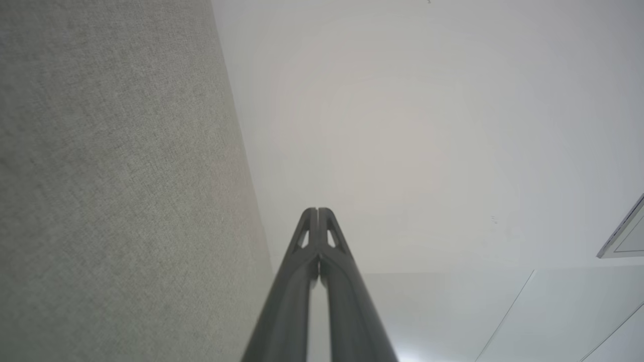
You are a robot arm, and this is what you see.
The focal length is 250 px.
Prompt: For this image, is the surface at (82, 50) less than 30 cm away from the camera?
A) Yes B) No
Response: A) Yes

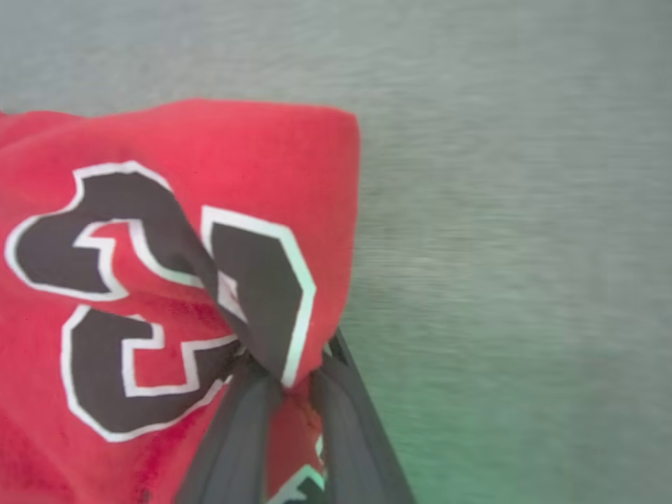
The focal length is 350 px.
Prompt: For this image, is the surface at (628, 365) less than 9 cm away from the camera?
A) No B) Yes
Response: A) No

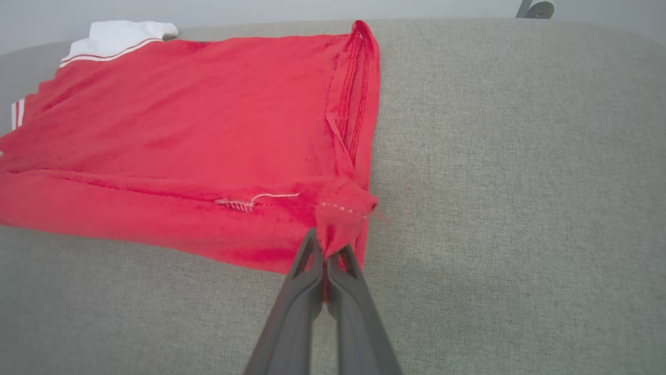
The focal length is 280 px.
Prompt: For this image, is the surface at (35, 250) less than 50 cm away from the camera?
A) No B) Yes
Response: B) Yes

